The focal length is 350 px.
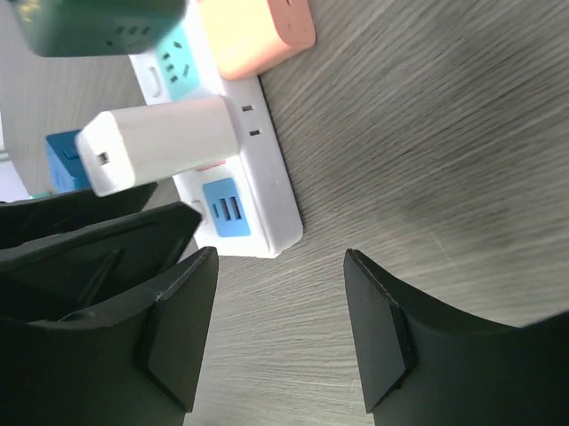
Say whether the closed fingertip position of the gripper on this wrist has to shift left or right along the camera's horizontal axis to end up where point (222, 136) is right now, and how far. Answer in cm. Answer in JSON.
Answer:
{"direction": "left", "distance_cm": 2.7}

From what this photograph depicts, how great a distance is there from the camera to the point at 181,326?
0.099 meters

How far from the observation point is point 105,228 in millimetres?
132

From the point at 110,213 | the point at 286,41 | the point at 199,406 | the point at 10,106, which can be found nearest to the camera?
the point at 286,41

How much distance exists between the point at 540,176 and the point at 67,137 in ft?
1.164

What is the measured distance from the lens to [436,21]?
12.2 centimetres

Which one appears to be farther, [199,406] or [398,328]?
[199,406]

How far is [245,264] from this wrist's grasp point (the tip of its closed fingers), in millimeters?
119

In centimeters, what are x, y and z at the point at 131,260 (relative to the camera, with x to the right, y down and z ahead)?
(-6.3, 1.9, 14.0)

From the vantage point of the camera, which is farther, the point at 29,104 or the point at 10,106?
the point at 10,106

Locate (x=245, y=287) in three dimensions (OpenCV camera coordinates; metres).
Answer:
(-0.032, 0.059, 0.276)

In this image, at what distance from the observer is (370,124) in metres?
0.154

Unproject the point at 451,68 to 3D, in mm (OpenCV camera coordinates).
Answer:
(60, -52, 124)

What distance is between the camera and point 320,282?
21.3 centimetres

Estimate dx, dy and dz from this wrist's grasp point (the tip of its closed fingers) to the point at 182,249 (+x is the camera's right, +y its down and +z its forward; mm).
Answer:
(-43, -1, 5)

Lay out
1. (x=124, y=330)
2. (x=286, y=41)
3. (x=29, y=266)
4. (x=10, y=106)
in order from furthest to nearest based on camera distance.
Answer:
(x=10, y=106) > (x=286, y=41) > (x=29, y=266) > (x=124, y=330)

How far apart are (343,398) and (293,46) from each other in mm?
222

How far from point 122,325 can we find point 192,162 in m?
0.102

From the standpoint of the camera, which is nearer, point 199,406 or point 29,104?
point 199,406

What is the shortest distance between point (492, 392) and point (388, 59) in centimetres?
12.6

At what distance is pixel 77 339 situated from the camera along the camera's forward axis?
5.1cm

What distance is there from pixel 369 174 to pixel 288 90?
0.061 meters

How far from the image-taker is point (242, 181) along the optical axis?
0.182 metres

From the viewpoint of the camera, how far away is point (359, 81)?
150 millimetres

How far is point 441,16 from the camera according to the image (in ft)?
0.396

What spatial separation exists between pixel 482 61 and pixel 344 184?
78 mm

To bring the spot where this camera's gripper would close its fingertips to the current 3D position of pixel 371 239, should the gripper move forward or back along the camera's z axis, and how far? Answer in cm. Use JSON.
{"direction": "forward", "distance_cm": 2.6}
